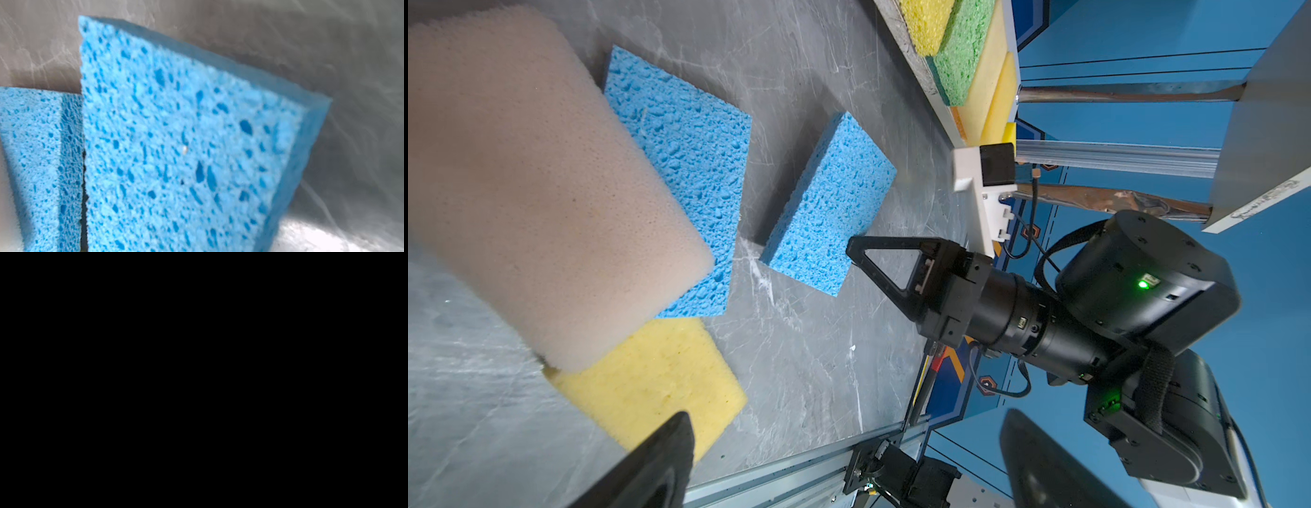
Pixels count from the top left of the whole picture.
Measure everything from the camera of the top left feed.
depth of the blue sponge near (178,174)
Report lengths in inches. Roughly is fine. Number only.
3
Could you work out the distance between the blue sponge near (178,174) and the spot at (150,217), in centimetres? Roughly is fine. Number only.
2
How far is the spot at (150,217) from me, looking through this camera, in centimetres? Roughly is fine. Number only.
9
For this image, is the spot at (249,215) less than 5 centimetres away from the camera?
nope
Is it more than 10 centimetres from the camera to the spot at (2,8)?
yep
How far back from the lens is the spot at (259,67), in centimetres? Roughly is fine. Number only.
11
